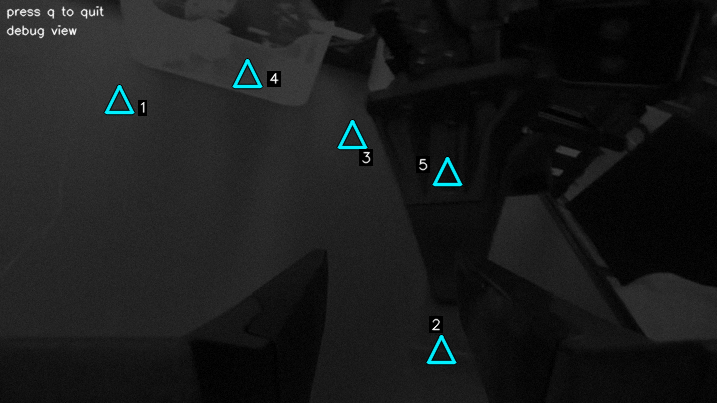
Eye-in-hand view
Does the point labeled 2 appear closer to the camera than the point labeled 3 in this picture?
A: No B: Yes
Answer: B
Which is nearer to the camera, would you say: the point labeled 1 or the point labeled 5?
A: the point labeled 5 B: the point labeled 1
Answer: A
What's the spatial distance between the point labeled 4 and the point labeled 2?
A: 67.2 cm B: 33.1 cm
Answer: B
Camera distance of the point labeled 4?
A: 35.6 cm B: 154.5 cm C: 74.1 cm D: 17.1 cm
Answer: A
